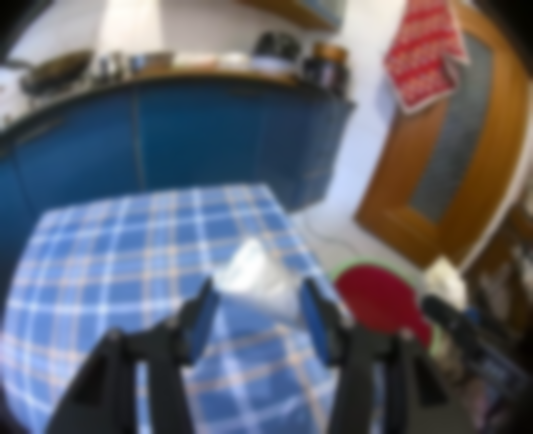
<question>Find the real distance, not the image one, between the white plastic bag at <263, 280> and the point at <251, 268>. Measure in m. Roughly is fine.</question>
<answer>The distance is about 0.01 m.</answer>
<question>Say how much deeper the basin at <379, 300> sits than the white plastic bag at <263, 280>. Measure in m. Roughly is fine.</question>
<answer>Something like 0.27 m.</answer>
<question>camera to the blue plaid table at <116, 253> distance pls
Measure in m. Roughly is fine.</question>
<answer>Close to 0.26 m.</answer>
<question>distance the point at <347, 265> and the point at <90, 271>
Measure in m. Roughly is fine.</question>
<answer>It's about 0.43 m.</answer>
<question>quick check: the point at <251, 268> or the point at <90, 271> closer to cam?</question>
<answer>The point at <251, 268> is closer.</answer>
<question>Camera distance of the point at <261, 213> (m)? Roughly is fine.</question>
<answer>Its depth is about 0.38 m.</answer>
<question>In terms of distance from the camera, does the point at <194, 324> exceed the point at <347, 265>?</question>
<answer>no</answer>
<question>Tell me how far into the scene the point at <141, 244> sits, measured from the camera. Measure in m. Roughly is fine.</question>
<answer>It's about 0.28 m away.</answer>
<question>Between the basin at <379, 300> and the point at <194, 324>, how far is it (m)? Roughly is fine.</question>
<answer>Close to 0.44 m.</answer>
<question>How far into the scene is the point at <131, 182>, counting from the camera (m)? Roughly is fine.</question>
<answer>Depth: 0.52 m.</answer>
